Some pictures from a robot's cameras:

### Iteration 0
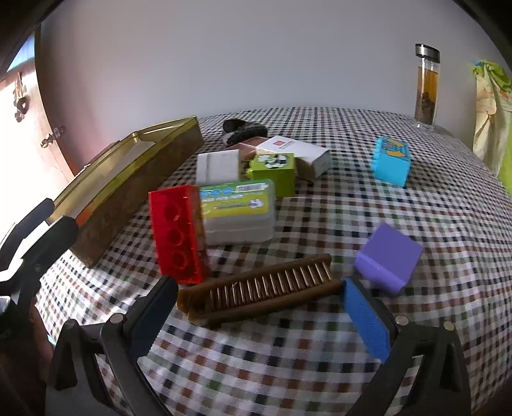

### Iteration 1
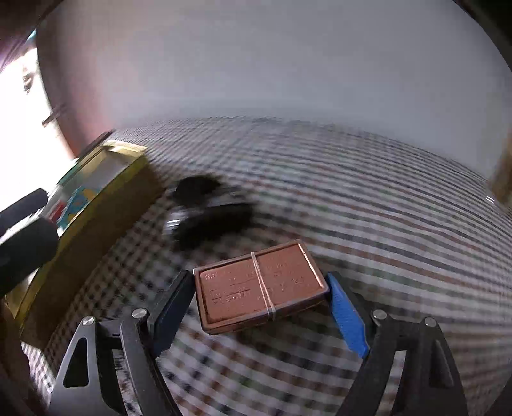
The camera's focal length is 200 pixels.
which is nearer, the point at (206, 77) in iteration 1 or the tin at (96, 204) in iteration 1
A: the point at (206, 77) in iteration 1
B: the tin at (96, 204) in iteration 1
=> B
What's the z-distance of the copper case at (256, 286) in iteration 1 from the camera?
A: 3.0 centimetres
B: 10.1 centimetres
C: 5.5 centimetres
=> B
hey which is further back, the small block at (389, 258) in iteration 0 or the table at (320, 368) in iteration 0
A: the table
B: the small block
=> B
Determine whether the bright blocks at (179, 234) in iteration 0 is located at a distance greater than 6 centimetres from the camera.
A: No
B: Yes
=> B
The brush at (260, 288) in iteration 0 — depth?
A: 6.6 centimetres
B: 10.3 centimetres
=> B
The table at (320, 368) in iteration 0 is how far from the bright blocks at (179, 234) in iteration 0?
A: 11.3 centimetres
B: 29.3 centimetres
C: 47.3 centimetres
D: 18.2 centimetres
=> A
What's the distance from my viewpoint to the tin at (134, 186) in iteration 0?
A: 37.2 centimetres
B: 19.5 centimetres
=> B
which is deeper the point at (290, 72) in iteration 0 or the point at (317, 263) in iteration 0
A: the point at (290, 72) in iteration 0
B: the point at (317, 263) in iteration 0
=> A
